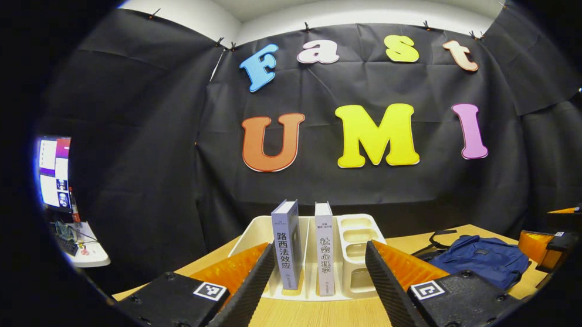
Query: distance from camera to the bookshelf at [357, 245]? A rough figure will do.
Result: Roughly 344 mm from the viewpoint.
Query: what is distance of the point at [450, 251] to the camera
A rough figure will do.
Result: About 294 mm.
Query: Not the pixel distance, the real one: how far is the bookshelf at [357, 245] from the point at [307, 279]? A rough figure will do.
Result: Just about 196 mm.
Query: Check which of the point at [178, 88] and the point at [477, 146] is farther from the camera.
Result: The point at [178, 88], it's more distant.
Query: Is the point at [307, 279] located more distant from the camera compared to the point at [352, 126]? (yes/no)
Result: no
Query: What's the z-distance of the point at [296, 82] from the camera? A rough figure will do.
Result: About 822 mm from the camera.
